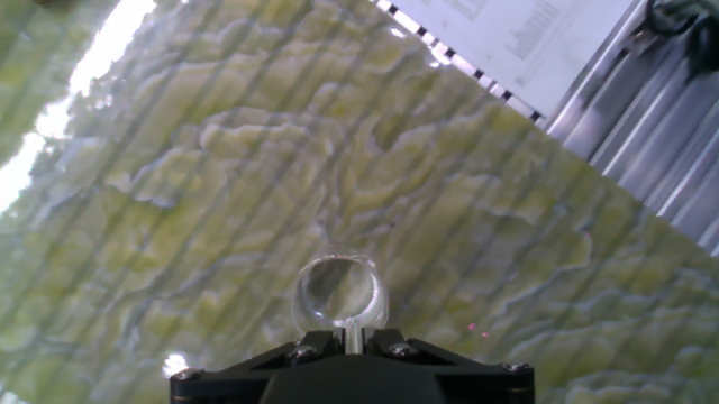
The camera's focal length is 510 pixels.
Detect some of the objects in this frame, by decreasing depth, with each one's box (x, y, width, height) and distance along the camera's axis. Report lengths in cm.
- ribbed metal panel: [547, 2, 172, 254]; 57.2 cm
- white printed board: [391, 0, 243, 117]; 56.5 cm

